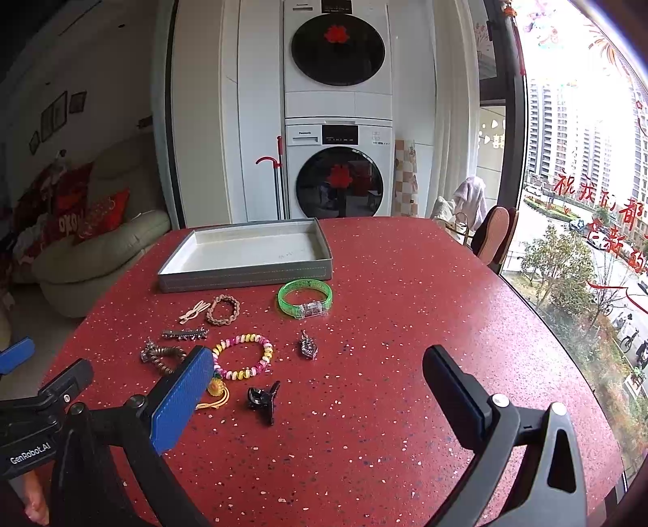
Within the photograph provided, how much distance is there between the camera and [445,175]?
1087 mm

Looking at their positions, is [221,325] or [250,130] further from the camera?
[250,130]

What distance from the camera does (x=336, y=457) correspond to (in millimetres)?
160

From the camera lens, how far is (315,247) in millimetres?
481

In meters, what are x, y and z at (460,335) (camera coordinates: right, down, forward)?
(0.179, 0.072, 0.268)

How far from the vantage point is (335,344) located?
27.1 cm

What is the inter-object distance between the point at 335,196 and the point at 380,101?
0.609 metres

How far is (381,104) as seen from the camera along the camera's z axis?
1065 millimetres

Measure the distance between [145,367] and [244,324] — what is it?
0.141 metres

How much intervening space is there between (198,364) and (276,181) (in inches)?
45.16

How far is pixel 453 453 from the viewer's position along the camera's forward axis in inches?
5.81

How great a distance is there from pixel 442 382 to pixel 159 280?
40.5cm

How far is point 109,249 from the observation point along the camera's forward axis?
0.802 metres

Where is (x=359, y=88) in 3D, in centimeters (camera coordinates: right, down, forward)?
(22.3, -98.5, 102.1)

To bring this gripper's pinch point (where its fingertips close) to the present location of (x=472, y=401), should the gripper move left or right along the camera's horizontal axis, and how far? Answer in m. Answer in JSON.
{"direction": "right", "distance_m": 0.050}

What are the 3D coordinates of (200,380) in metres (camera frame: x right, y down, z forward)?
(-0.049, 0.043, 0.091)

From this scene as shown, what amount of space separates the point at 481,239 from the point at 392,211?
746mm

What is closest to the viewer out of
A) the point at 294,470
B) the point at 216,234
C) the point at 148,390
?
the point at 294,470

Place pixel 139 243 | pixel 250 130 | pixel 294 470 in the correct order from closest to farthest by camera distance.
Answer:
pixel 294 470 → pixel 139 243 → pixel 250 130

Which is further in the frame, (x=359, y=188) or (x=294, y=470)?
(x=359, y=188)

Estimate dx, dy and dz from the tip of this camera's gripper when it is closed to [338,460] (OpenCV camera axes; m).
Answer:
(0.016, 0.108, 0.029)

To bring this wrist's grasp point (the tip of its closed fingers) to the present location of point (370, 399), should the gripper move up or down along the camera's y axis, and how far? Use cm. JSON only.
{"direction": "down", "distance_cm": 7.7}

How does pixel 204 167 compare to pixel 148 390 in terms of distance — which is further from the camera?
pixel 204 167

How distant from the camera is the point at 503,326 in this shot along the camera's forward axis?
0.885 feet

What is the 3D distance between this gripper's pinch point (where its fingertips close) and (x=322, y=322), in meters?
0.177

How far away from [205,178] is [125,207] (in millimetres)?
666

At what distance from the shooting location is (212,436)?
6.73 inches
